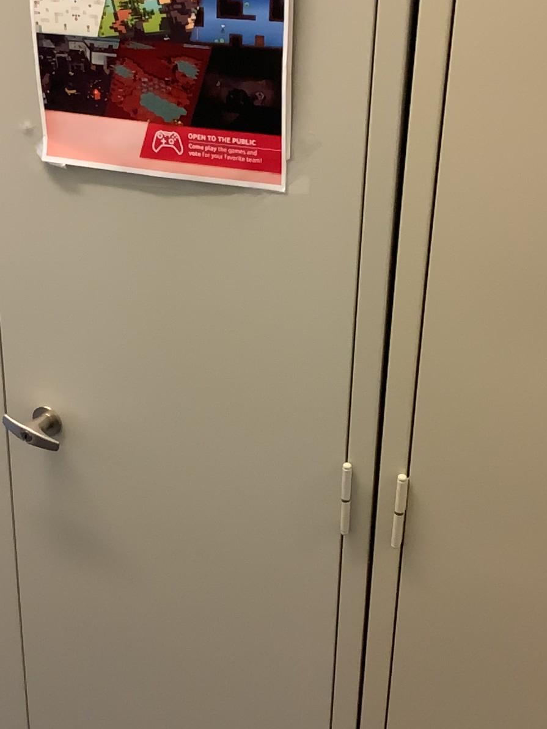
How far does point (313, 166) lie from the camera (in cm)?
98

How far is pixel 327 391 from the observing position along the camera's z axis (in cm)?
108

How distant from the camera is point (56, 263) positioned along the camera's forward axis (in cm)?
116

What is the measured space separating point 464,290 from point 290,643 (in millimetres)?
525

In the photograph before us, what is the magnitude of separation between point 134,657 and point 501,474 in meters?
0.61

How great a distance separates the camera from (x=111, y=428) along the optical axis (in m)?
1.22

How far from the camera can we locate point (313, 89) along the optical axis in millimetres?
952

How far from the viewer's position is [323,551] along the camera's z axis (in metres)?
1.17

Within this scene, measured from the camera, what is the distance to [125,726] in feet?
4.67

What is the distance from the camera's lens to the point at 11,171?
44.5 inches

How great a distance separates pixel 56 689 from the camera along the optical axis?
1452mm

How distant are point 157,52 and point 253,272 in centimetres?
25

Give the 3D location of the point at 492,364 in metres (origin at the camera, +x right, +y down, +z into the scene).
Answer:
(0.22, 0.00, 0.99)

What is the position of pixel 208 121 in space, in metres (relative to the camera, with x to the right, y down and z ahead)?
(-0.07, -0.25, 1.00)

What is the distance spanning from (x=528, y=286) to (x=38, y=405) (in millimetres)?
636

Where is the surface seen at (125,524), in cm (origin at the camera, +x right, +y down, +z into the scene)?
(-19, 21, 127)

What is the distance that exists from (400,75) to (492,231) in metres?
0.17
